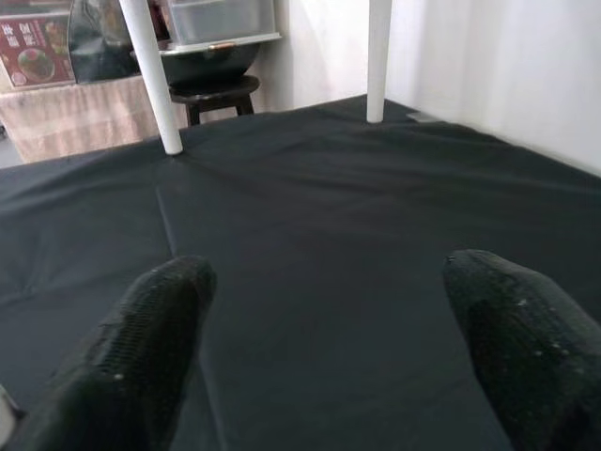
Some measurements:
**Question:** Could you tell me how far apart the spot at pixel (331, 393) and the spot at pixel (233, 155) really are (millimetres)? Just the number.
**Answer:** 438

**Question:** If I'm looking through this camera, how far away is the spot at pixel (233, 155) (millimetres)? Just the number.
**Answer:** 588

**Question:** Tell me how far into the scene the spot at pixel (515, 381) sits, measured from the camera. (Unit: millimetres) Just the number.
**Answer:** 70

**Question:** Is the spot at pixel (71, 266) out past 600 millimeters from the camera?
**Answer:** no

